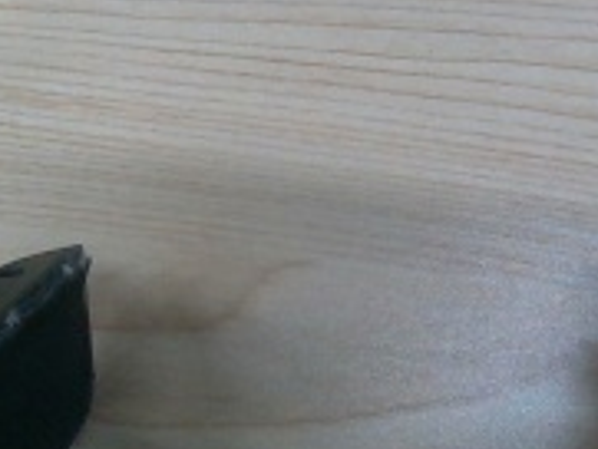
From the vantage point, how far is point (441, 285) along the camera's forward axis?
11.1cm

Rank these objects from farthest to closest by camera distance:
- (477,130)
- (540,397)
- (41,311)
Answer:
(477,130) > (540,397) > (41,311)

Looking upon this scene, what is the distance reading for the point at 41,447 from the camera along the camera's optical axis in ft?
0.247

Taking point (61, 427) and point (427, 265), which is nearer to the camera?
point (61, 427)

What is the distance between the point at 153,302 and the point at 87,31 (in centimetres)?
5.9

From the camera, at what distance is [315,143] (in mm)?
124

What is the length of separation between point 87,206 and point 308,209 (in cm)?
3.6

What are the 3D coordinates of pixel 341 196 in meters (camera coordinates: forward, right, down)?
(0.119, 0.007, -0.005)

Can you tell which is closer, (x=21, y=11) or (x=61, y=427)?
(x=61, y=427)

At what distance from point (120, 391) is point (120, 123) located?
0.159 ft

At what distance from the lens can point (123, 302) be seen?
4.30 inches

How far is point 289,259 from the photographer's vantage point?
0.113 m

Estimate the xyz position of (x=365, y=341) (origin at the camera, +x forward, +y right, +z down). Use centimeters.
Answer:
(10.6, 1.0, 1.7)

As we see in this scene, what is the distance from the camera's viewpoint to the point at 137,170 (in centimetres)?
12.1

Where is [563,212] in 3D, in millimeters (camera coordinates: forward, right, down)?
(117, 43, -2)

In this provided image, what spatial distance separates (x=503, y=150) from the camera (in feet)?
0.406

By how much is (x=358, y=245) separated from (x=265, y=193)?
0.018 m

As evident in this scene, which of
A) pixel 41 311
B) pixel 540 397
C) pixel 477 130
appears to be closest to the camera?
pixel 41 311

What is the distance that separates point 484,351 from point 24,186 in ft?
0.258

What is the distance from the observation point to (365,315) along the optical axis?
108mm

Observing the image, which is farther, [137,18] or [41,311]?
[137,18]

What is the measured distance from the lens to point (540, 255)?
0.372 feet

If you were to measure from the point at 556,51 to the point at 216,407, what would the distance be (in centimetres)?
9.0
